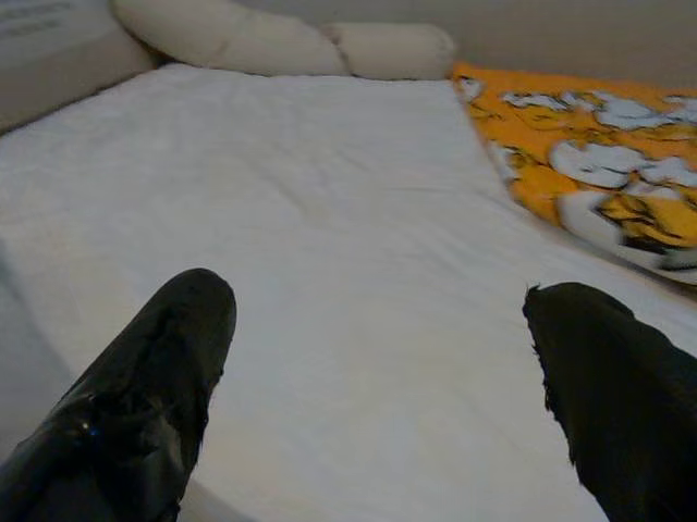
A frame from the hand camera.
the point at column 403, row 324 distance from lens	14.4 inches
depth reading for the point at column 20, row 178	20.8 inches
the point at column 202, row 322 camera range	3.2 inches
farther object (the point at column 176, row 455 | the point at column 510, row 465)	the point at column 510, row 465
